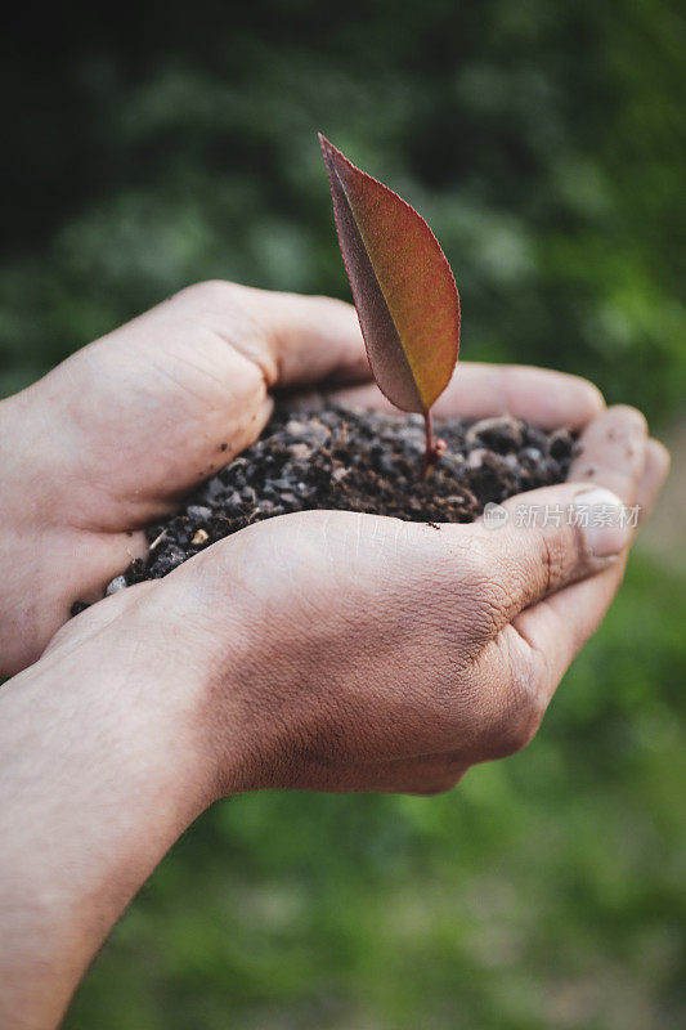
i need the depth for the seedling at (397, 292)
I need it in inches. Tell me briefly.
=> The seedling at (397, 292) has a depth from the camera of 12.7 inches.
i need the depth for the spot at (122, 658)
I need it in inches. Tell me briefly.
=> The spot at (122, 658) has a depth from the camera of 11.1 inches.
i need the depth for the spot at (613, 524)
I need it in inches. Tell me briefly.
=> The spot at (613, 524) has a depth from the camera of 13.5 inches.
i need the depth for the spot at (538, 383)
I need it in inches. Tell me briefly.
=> The spot at (538, 383) has a depth from the camera of 16.0 inches.
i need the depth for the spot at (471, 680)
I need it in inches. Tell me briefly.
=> The spot at (471, 680) has a depth from the camera of 12.2 inches.
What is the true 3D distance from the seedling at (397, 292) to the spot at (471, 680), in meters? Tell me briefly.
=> The spot at (471, 680) lies at a distance from the seedling at (397, 292) of about 0.098 meters.
